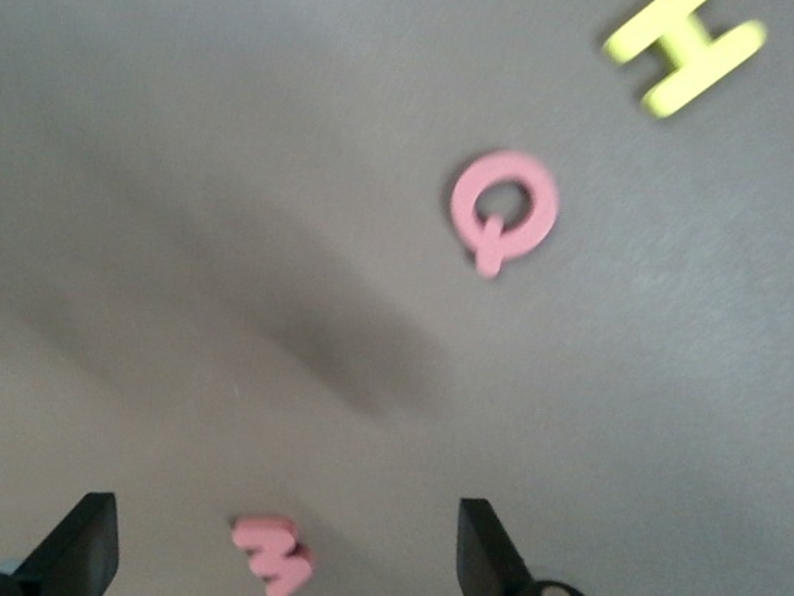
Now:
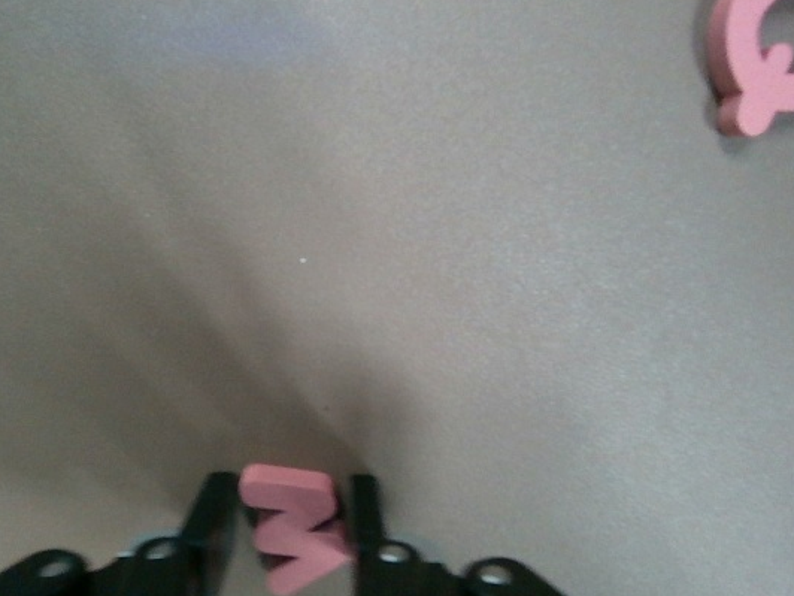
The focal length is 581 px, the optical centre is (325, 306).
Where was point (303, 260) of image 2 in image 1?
[236, 393]
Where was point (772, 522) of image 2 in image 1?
[599, 516]
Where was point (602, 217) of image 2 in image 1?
[417, 336]
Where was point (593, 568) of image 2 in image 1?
hidden
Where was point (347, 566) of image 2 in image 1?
[314, 580]
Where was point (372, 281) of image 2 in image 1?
[281, 399]
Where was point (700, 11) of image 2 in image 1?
[443, 199]
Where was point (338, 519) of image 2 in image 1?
[299, 548]
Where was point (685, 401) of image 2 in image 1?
[511, 443]
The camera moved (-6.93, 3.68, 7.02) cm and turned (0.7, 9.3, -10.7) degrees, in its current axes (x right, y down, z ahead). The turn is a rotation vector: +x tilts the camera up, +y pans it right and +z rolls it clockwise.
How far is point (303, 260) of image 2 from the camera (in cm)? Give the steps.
In image 1: (236, 393)
Lens distortion: small
With the camera's turn undone = (236, 393) rotated by (-0.7, -9.3, 10.7) degrees = (120, 376)
Shift in x = 120 − 303 = -183 px
Pixels from centre = 120 − 325 = -205 px
Depth = (focal length × move right − pixels from centre × move ahead) ÷ shift = (581 × (-6.93) − (-205) × 7.02) ÷ (-183) = (-4026.33 − (-1439.1)) ÷ (-183) = -2587.23 ÷ (-183) = 14.1 cm
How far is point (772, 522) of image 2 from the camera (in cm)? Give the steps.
In image 1: (599, 516)
Lens distortion: small
With the camera's turn undone = (599, 516) rotated by (-0.7, -9.3, 10.7) degrees = (451, 549)
Shift in x = 451 − 772 = -321 px
Pixels from centre = 451 − 325 = 126 px
Depth = (focal length × move right − pixels from centre × move ahead) ÷ shift = (581 × (-6.93) − 126 × 7.02) ÷ (-321) = (-4026.33 − 884.52) ÷ (-321) = -4910.85 ÷ (-321) = 15.3 cm
